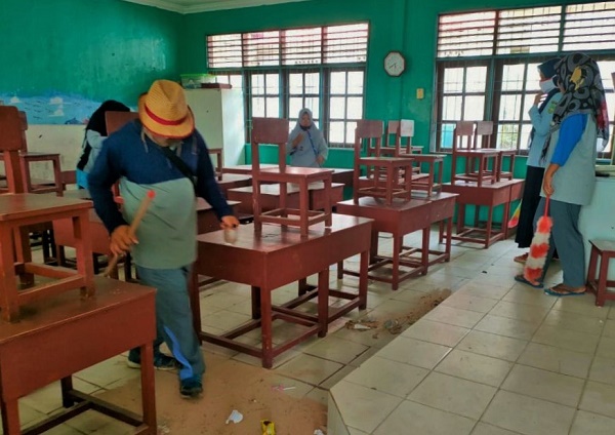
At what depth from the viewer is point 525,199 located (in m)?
4.46

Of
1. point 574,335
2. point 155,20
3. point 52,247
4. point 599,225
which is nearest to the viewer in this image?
point 574,335

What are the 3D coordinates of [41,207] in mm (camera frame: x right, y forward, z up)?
(-877, 1672, 32)

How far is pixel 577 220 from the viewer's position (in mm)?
3490

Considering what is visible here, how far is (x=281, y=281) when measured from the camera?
2727 mm

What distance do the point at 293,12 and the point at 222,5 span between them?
1356 mm

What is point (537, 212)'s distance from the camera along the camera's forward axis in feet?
12.1

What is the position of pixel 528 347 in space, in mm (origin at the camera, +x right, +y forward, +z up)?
(1182, 2715, -694)

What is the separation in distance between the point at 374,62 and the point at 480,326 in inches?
193

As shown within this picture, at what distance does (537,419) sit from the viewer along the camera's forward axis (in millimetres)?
2039

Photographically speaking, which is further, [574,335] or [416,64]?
[416,64]

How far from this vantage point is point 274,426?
2264 millimetres

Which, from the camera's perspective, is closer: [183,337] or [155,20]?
[183,337]

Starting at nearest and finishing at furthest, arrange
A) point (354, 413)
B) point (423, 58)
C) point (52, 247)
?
point (354, 413)
point (52, 247)
point (423, 58)

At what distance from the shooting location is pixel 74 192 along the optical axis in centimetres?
430

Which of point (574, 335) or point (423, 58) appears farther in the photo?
point (423, 58)

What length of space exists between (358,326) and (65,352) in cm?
208

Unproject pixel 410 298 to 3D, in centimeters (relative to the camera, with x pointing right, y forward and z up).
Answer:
(81, 399, -63)

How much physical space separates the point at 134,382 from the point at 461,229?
173 inches

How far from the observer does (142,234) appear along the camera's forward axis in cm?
223

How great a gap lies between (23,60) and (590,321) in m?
6.79

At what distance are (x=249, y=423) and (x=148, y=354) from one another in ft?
2.01

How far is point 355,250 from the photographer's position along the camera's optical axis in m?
3.39
